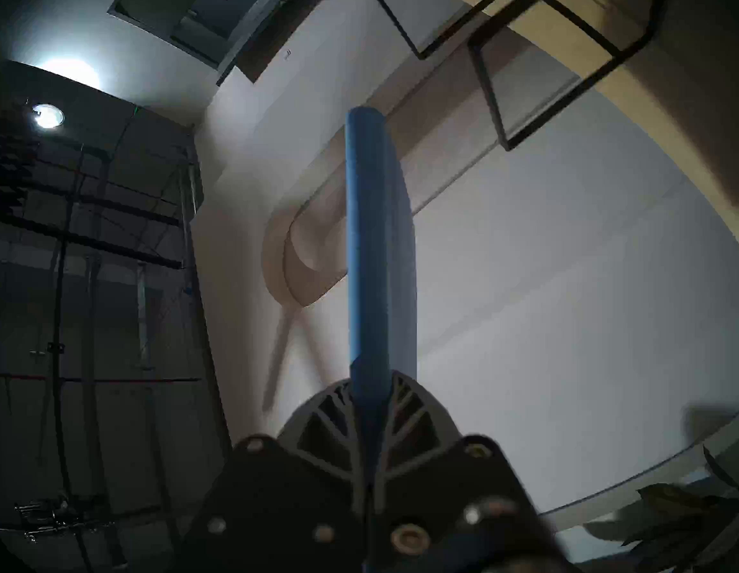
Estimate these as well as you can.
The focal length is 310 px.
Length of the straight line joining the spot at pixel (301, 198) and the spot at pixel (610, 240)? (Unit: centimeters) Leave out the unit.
174.2
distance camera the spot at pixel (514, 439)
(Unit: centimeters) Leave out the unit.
114.8
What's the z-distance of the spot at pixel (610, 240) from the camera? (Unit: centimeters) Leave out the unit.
104.2
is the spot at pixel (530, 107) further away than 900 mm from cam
Yes.
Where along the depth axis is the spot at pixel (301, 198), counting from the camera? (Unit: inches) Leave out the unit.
81.8
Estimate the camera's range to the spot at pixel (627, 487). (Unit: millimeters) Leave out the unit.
834
